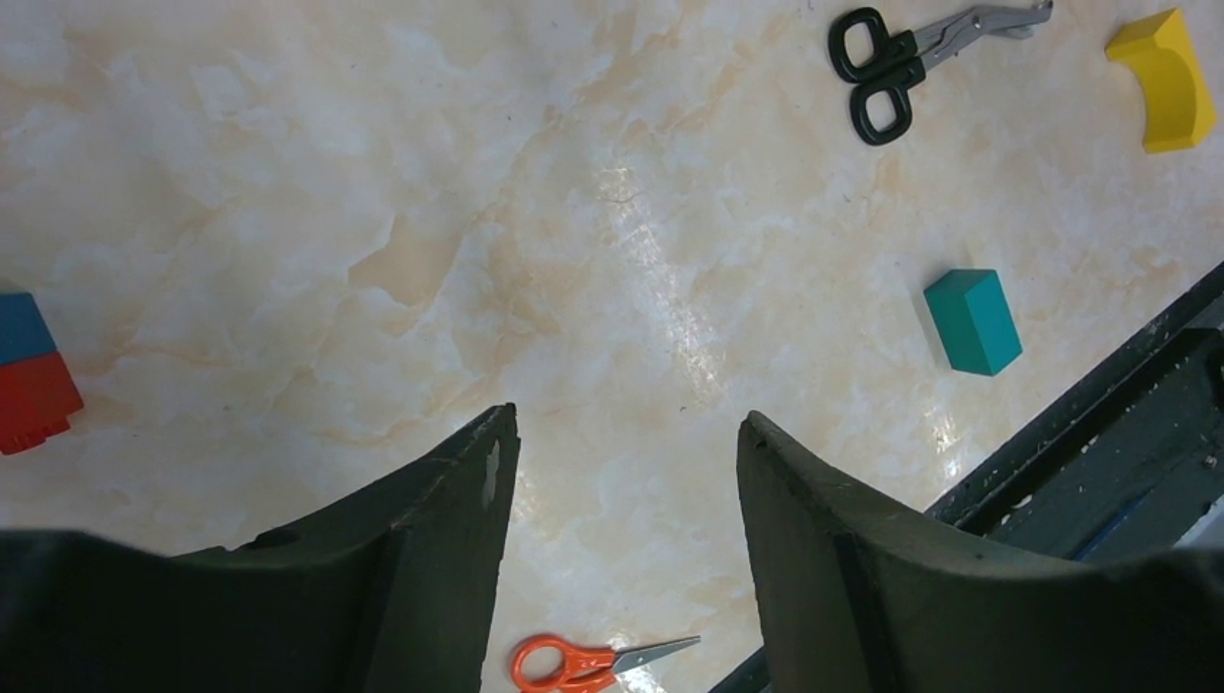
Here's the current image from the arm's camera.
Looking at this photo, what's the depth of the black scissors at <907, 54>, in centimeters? 29.8
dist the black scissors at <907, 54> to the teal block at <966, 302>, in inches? 4.9
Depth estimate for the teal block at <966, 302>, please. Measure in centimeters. 30.5
